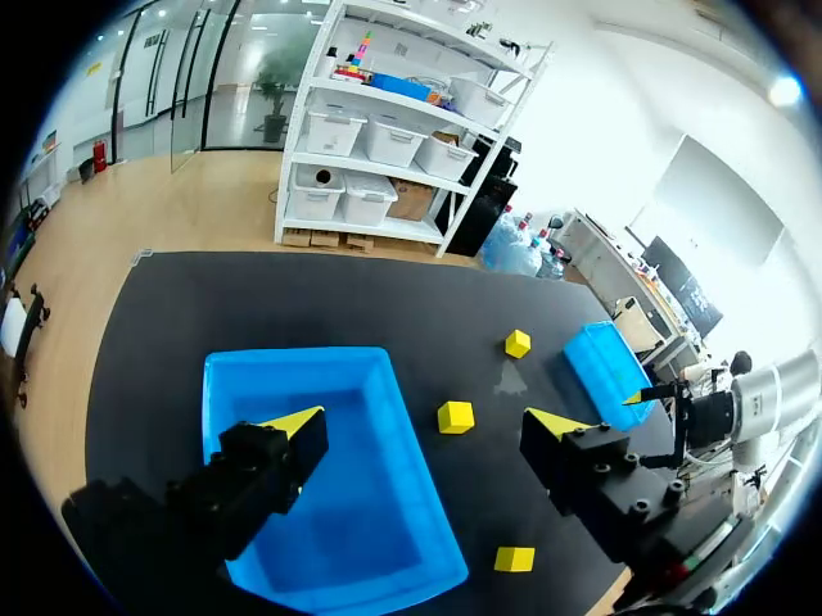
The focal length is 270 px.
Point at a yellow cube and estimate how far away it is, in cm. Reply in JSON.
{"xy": [455, 416], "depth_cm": 28.3}
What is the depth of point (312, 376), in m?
0.24
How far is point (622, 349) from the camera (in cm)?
50.3
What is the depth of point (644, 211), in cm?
272.1
